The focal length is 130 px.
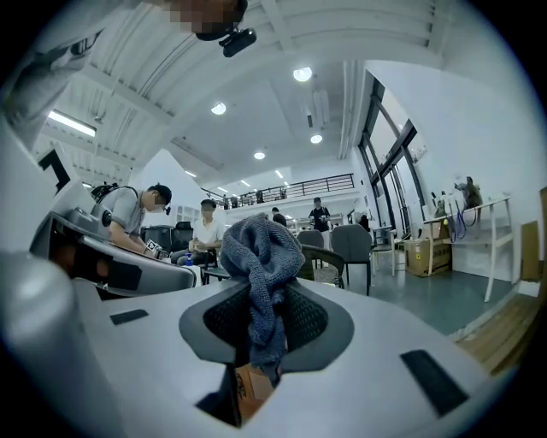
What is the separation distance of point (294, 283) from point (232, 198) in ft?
23.309

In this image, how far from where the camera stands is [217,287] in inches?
3.01

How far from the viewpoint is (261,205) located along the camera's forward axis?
6523 mm

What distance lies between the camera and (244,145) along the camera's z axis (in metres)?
5.099

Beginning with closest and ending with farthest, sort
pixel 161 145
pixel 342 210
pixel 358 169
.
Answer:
pixel 161 145, pixel 358 169, pixel 342 210

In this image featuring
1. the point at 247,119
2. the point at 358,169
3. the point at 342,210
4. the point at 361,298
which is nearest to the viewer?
the point at 361,298

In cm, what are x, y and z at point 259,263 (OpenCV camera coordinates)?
(-0.9, 3.4, 8.8)

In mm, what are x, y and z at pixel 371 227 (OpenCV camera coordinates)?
(3753, 449, 4197)

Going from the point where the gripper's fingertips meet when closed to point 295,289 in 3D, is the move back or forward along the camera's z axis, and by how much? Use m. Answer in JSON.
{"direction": "back", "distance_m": 0.031}

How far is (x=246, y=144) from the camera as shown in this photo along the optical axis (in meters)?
5.068

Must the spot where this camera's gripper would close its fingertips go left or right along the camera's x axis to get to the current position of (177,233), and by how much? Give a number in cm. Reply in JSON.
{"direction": "left", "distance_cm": 197.8}

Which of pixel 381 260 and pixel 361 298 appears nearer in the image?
pixel 361 298

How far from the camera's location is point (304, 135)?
4.902 metres

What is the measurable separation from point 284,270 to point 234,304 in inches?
1.56

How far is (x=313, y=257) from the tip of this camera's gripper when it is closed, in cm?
74.7

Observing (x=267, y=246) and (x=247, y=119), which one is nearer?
(x=267, y=246)

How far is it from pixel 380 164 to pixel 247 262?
5.226 metres

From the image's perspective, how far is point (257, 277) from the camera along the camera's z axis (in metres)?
0.080

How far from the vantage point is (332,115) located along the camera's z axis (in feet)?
12.848

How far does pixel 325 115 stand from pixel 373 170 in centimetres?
279.2

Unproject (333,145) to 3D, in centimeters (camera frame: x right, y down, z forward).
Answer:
(293.6, -338.5, 541.7)

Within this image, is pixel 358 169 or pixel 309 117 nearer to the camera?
pixel 309 117

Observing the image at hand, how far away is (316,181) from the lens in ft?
20.508

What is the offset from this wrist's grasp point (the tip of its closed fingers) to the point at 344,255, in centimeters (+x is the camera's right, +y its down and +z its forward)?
(79.7, 39.1, 118.2)

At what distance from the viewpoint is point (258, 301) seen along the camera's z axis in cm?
7.8

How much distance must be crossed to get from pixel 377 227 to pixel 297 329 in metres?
5.625

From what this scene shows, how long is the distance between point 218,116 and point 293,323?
536.8cm
